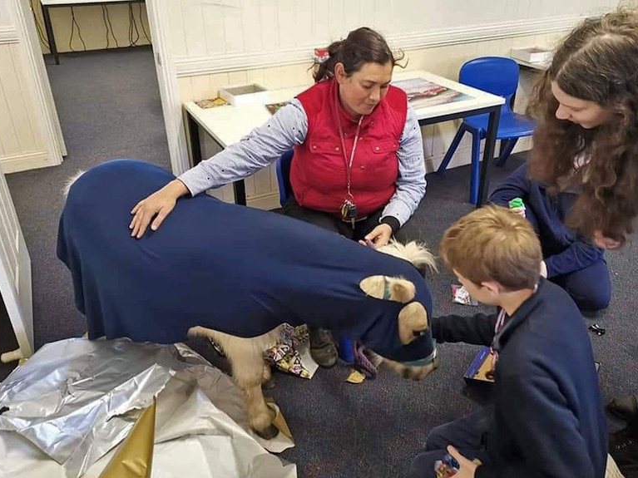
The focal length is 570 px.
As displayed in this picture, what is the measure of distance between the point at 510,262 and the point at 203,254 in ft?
2.32

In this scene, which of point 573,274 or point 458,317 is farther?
point 573,274

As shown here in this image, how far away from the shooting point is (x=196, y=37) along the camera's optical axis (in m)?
2.73

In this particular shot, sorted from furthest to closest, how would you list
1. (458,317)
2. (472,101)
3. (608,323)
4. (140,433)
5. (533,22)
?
(533,22) → (472,101) → (608,323) → (458,317) → (140,433)

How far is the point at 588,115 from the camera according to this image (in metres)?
1.21

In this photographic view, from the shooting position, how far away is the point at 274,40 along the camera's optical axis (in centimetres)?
289

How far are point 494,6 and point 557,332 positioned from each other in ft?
9.29

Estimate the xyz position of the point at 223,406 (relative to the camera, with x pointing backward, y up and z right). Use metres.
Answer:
(-1.77, -0.51, -0.29)

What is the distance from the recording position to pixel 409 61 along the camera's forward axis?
3.31 m

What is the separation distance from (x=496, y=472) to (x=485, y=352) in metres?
0.89

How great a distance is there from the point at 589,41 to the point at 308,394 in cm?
137

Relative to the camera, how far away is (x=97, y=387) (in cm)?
155

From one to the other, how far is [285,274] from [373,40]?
844mm

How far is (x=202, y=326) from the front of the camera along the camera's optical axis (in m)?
1.49

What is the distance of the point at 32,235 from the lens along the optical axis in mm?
2976

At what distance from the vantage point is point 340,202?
205 cm

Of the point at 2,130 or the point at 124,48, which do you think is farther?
the point at 124,48

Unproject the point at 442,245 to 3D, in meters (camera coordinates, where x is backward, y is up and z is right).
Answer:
(-1.26, -0.01, 0.27)

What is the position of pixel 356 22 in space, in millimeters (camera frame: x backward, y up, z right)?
(-3051, 1151, 200)

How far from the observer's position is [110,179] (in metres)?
1.59

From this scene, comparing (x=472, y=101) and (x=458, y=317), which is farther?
(x=472, y=101)

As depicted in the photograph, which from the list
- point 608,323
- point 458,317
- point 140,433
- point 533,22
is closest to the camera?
point 140,433

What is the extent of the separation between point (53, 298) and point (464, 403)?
1744 mm
